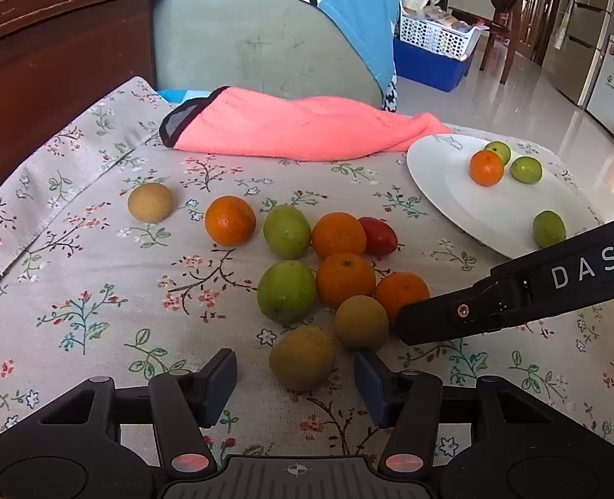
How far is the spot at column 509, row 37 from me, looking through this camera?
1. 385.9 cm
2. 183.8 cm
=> 2
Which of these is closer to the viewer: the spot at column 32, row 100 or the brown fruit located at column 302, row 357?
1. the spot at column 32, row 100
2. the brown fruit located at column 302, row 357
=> 2
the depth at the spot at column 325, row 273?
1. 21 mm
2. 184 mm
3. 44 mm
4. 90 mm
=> 2
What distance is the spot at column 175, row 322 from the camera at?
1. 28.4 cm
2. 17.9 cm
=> 2
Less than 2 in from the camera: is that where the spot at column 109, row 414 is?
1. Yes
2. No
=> 2
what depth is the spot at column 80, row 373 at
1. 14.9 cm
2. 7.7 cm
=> 1
